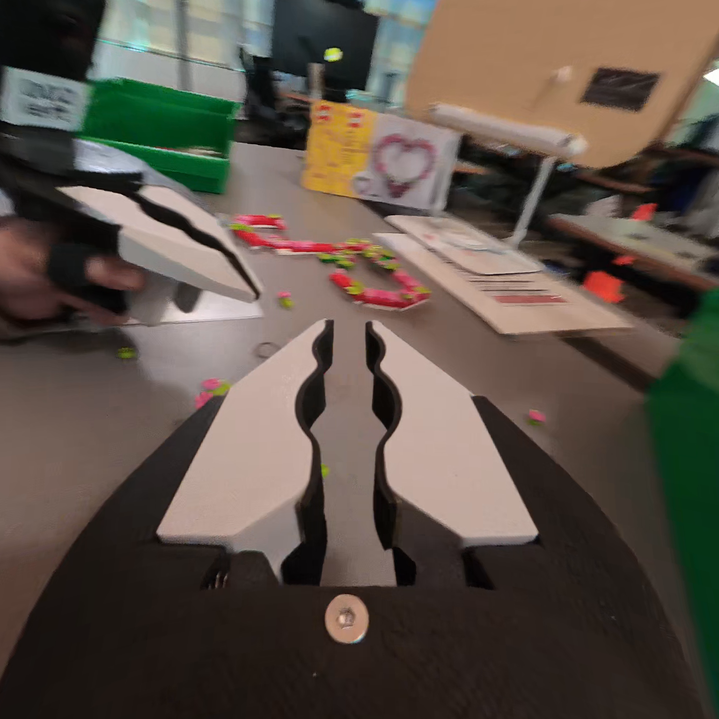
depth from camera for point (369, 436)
Its depth is about 23.4 cm.
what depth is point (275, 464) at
Looks like 7.7 cm.
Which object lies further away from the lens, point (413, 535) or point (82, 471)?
Point (82, 471), it's more distant.
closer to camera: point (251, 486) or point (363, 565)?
Point (251, 486) is nearer.
